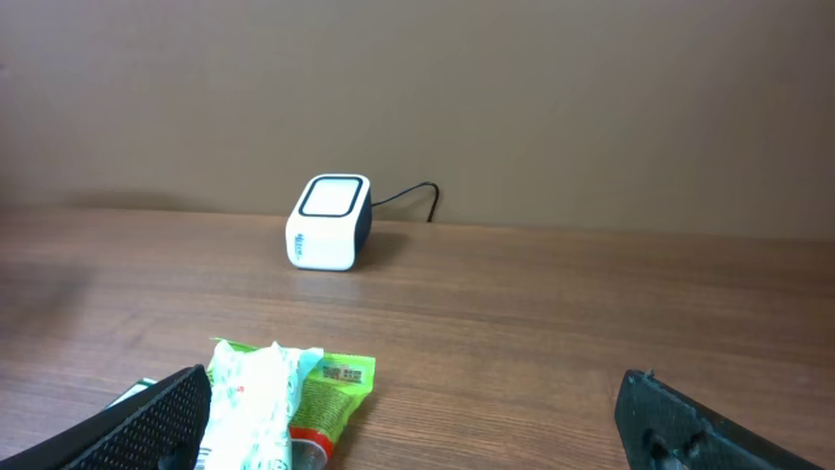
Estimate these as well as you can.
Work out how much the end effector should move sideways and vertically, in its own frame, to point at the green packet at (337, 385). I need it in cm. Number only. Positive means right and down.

[-5.9, 16.6]

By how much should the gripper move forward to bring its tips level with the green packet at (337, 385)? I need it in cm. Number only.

17.1

